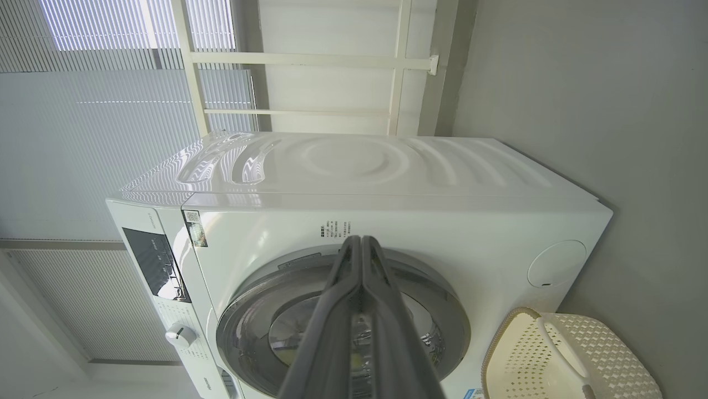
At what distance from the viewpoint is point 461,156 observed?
562 mm

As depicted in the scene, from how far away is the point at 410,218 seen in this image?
0.380 metres

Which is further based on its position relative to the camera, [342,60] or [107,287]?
[107,287]

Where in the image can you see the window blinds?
(110,138)

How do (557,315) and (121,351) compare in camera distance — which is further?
(121,351)

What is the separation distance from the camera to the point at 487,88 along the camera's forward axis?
77.5 cm

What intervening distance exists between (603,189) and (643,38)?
0.226 m

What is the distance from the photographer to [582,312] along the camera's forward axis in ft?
1.550

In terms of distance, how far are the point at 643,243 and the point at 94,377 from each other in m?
2.912

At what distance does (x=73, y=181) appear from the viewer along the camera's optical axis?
121.4 centimetres

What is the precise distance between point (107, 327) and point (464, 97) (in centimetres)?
240.8

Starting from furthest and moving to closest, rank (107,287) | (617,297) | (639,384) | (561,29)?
(107,287) > (561,29) > (617,297) > (639,384)

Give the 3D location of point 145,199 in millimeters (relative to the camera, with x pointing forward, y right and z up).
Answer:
(384, -301, -1)

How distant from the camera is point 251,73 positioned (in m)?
1.009

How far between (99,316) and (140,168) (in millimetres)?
1178

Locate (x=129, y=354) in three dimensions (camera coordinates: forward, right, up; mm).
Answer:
(1802, -1554, -1074)

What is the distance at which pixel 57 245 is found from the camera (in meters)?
1.372

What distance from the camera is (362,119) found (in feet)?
3.591
